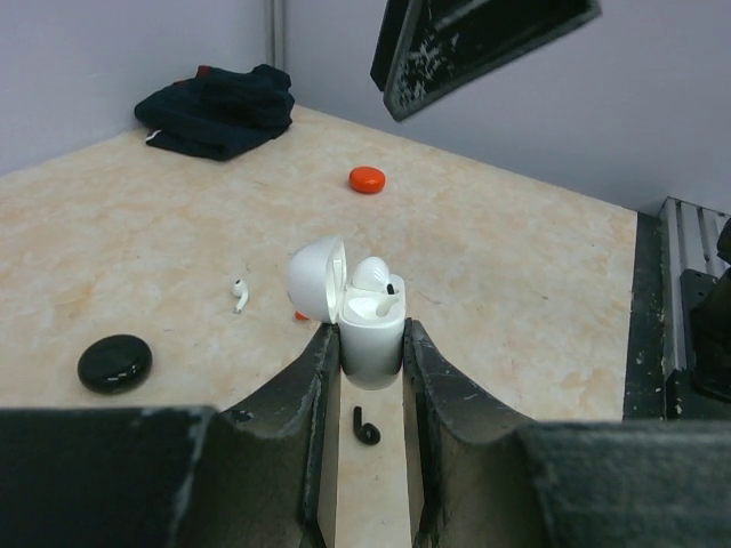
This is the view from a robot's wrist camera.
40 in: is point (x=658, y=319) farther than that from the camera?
No
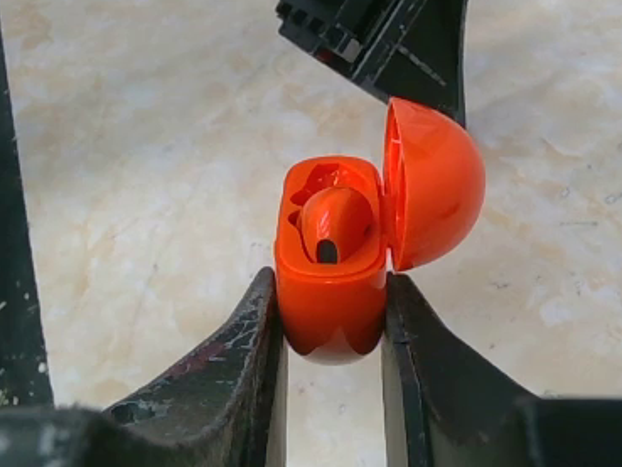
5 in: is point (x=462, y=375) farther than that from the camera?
No
